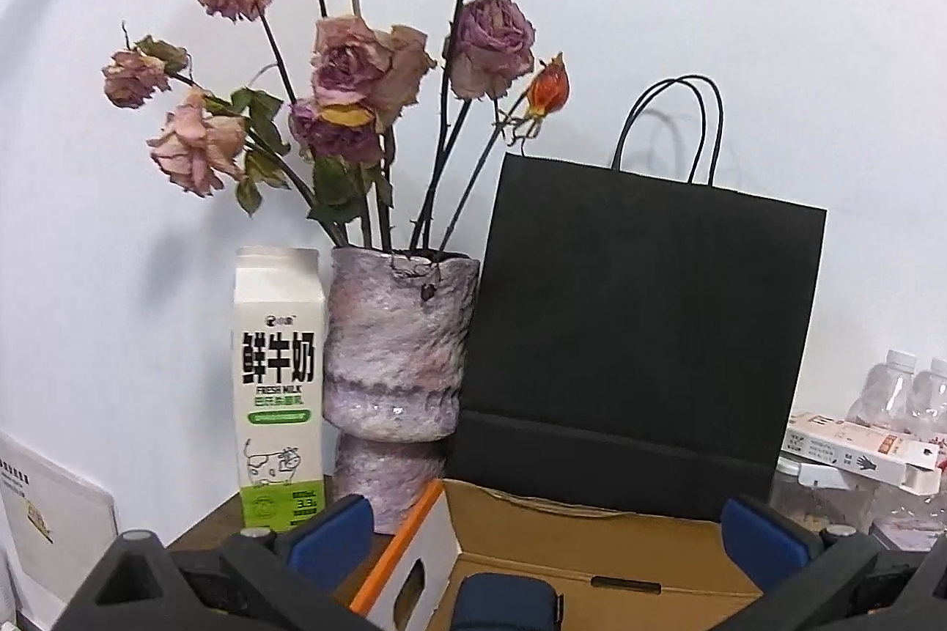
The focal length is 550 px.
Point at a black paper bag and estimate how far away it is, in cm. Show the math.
Pixel: (640, 344)
Endpoints: (607, 508), (665, 179)
Span in pixels = √((665 − 607)² + (508 − 179)²) = 334 px
Actual span ≈ 25.7 cm
Depth = focal length × actual span / span in pixels = 550 × 25.7 / 334 = 42.3 cm
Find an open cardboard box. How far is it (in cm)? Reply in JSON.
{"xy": [594, 561], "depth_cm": 42.3}
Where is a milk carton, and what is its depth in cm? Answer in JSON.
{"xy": [279, 388], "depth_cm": 38.4}
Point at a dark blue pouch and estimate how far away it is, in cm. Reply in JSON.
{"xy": [505, 616], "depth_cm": 32.4}
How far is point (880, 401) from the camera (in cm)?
48.4
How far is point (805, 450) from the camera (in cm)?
42.0
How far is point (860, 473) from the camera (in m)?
0.387
